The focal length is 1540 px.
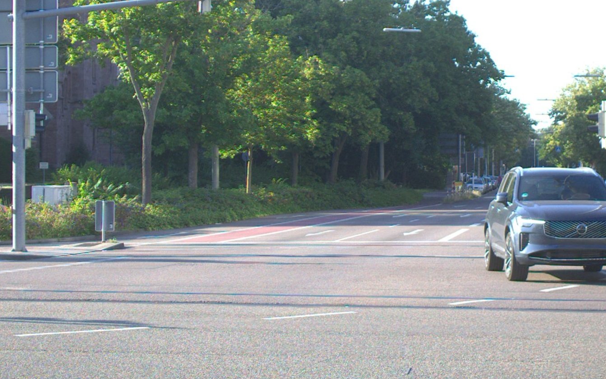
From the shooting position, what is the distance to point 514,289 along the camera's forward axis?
2108 centimetres

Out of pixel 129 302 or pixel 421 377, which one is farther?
pixel 129 302

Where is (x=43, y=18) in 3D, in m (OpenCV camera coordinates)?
(-5.84, -3.83, 34.86)

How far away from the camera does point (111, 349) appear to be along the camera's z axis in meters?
13.2

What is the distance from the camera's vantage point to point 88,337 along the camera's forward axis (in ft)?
45.7

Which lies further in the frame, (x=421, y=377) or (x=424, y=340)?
(x=424, y=340)

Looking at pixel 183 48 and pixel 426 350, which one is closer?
pixel 426 350

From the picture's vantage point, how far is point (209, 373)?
37.4ft

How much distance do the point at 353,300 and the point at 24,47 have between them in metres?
17.9

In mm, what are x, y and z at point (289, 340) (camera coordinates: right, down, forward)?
(-125, 1354, 13921)

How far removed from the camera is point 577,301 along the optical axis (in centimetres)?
1977

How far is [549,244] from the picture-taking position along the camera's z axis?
22909 mm

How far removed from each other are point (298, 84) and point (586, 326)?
190ft

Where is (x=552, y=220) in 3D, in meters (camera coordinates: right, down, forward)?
(3.72, 0.46, 22.99)

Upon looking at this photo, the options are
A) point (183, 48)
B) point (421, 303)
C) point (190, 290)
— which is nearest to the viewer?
point (421, 303)

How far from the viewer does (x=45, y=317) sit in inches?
648

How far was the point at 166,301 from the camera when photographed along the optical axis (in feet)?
62.6

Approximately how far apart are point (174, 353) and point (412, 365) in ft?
6.80

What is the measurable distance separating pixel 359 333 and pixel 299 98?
198 ft

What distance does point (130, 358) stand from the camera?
1257 cm

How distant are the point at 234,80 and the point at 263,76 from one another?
5.01 feet

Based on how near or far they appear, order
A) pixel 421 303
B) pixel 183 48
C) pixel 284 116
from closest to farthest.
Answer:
1. pixel 421 303
2. pixel 183 48
3. pixel 284 116

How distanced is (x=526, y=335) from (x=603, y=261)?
27.4 ft
